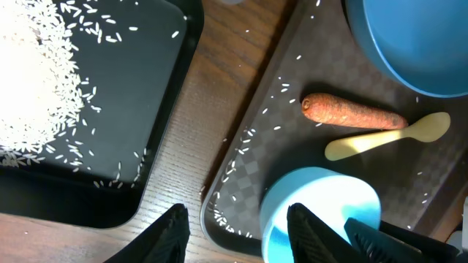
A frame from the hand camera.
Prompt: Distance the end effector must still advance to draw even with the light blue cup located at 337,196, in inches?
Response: 4.3 inches.

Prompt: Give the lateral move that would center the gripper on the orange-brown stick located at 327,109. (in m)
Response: 0.079 meters right.

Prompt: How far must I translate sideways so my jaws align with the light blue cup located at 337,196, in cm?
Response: 10.1 centimeters right.

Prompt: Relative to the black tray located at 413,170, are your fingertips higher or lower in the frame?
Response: Lower.

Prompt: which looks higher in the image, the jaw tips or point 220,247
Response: The jaw tips.

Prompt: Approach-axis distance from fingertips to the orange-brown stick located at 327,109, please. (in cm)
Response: 12.1 centimeters.

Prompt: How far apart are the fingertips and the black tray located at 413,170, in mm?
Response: 285 millimeters.

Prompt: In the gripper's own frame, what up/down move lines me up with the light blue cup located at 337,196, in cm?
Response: 8.7 centimeters down.

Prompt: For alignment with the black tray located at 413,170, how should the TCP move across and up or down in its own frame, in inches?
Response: 8.4 inches right; 3.7 inches down.

